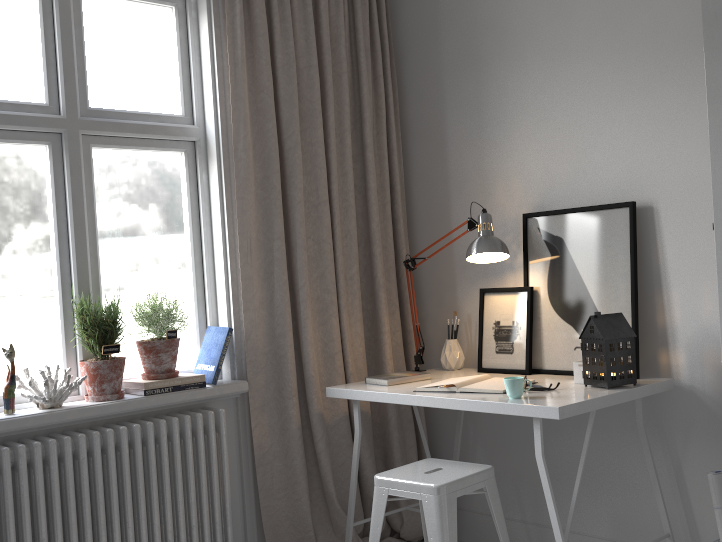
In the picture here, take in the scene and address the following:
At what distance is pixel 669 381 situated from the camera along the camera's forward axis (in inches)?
115

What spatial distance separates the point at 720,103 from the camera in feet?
8.73

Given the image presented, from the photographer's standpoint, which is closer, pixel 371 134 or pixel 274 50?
pixel 274 50

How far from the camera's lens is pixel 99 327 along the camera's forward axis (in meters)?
3.05

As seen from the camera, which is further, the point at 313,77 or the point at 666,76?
the point at 313,77

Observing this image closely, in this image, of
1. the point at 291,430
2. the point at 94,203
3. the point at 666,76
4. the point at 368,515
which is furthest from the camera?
the point at 368,515

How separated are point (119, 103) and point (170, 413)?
1149mm

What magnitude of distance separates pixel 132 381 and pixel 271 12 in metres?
1.51

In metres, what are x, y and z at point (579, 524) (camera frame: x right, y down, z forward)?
(0.83, 0.96, 3.32)

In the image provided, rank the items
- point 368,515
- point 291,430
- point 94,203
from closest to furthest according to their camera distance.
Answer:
point 94,203, point 291,430, point 368,515

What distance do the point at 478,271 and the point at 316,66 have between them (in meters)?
1.06

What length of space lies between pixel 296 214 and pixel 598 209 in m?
1.15

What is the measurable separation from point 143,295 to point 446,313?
4.14 feet

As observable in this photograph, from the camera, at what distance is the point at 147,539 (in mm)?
3046

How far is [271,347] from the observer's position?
3445mm

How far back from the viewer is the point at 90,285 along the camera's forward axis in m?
3.17

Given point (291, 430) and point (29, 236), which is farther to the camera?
point (291, 430)

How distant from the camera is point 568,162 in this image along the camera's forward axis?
129 inches

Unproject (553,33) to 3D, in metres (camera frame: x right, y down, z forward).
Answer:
(0.72, -0.89, 3.31)

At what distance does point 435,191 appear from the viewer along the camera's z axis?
3.82m

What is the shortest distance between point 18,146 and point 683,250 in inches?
89.7

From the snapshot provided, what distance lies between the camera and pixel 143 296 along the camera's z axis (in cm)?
335

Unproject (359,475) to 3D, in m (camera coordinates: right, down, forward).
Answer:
(-0.01, 0.84, 3.63)
